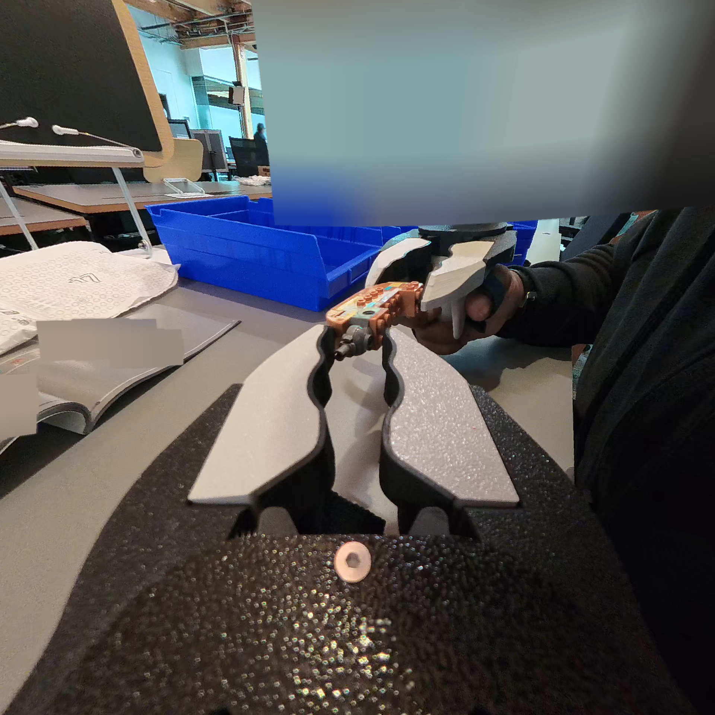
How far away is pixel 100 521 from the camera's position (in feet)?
0.557

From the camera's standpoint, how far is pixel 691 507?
0.123 metres

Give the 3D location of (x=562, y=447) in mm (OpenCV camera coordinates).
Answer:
(163, 72, 238)

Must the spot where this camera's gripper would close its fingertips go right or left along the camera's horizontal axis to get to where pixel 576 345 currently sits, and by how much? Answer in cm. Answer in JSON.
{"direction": "right", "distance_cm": 29.0}

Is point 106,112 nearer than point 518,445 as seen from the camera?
No

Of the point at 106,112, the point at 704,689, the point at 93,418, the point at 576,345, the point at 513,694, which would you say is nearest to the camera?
the point at 513,694

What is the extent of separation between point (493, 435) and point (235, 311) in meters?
0.382

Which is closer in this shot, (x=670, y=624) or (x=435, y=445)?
(x=435, y=445)

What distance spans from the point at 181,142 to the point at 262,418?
2202 mm

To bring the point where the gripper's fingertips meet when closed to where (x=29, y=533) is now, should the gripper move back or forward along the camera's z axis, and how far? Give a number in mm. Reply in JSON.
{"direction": "forward", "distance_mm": 19}

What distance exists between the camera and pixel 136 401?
249mm

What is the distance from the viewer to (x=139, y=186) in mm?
1820

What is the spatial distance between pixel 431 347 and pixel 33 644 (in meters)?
0.297

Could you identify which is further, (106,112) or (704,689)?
(106,112)

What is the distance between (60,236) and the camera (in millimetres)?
1434

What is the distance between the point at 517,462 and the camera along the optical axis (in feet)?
0.229

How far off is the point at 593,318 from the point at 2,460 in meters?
0.534

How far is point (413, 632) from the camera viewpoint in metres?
0.042

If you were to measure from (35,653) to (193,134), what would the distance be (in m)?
3.287

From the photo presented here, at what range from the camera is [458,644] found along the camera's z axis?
0.041m

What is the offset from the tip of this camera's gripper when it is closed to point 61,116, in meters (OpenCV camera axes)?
(-0.412, -0.324, 0.275)

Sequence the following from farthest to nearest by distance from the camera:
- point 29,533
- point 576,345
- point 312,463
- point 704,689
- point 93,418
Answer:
point 576,345
point 93,418
point 29,533
point 704,689
point 312,463

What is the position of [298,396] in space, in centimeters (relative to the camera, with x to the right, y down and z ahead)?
(-1.7, 1.1, 8.8)

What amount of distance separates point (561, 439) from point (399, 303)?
18.7 centimetres

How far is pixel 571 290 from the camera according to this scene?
334mm

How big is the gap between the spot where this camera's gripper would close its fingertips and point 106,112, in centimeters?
60.7

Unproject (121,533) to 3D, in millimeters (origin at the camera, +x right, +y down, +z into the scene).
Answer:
(-44, 33, 56)
